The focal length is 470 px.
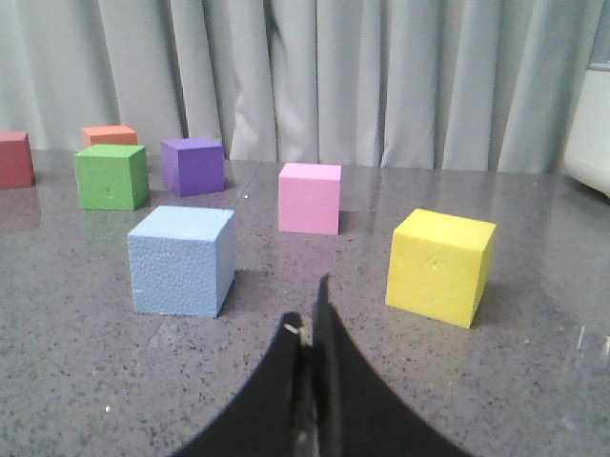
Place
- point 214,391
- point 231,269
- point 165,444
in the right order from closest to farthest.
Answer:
point 165,444
point 214,391
point 231,269

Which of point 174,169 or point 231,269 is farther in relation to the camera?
point 174,169

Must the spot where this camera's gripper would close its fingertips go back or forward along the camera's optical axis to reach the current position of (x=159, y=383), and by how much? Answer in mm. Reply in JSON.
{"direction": "forward", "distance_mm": 150}

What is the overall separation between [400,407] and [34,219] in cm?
52.1

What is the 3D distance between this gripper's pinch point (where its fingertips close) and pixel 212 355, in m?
0.193

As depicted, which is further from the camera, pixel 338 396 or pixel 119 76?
pixel 119 76

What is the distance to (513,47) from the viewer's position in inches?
27.97

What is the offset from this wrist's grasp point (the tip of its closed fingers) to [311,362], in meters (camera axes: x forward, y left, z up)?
(-0.020, 0.001, 0.002)

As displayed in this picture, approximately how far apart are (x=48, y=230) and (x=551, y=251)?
0.496 metres

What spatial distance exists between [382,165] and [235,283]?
46.3 cm

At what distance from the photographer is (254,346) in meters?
0.303

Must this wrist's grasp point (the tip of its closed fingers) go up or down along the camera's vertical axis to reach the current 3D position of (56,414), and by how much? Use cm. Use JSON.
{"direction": "down", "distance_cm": 6.9}

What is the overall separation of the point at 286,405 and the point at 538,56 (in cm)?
76.1

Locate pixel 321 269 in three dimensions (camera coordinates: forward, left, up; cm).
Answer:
(40.8, -1.7, -4.6)

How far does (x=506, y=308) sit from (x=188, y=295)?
236 mm

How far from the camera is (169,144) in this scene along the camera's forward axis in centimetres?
59.5

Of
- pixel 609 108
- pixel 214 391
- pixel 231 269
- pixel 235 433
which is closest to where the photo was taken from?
pixel 235 433

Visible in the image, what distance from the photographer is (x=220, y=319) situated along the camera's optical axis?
331mm

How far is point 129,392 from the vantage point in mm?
259

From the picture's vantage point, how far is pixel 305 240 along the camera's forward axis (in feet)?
1.538

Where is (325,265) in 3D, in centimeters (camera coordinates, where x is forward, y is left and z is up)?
(41.8, -2.1, -4.3)

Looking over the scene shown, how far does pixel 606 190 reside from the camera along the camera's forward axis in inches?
23.12

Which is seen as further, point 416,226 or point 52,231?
point 52,231

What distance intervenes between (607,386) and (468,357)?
0.078 metres

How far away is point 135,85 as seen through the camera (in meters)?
0.747

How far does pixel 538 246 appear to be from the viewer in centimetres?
47.5

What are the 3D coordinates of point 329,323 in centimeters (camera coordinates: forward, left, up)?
(10.3, -0.6, -2.3)
